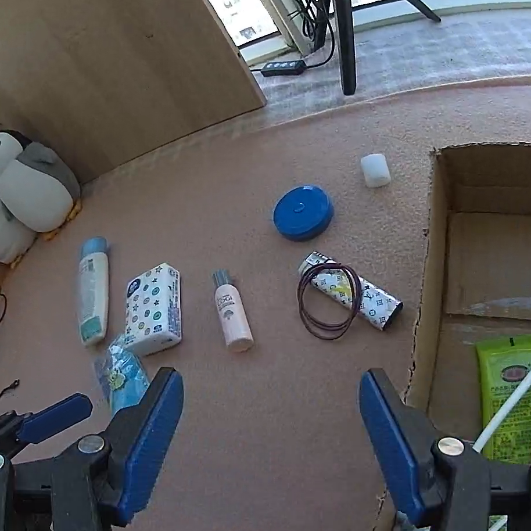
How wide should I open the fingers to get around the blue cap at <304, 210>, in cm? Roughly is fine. Approximately 5 centimetres.
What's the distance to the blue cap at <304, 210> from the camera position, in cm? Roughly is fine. The depth is 29 centimetres.
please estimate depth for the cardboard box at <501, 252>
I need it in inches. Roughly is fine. Around 8 inches.
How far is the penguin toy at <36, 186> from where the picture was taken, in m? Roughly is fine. The depth is 0.48 metres.
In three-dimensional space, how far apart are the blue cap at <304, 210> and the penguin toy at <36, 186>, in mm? My estimate is 461 millimetres.
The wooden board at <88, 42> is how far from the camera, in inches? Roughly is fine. 14 inches or so.
